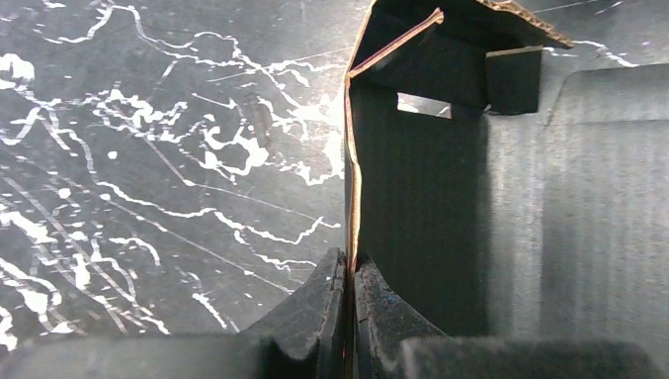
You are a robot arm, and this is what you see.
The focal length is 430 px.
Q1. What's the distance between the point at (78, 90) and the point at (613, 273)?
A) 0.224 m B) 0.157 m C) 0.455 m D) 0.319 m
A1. D

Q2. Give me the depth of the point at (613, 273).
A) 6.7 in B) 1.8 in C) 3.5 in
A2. A

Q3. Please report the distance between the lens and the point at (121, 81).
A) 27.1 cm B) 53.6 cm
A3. A

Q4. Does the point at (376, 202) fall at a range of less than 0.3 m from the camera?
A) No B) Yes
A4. B

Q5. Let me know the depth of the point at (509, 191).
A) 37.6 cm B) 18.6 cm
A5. B

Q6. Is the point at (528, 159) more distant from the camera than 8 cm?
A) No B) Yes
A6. B

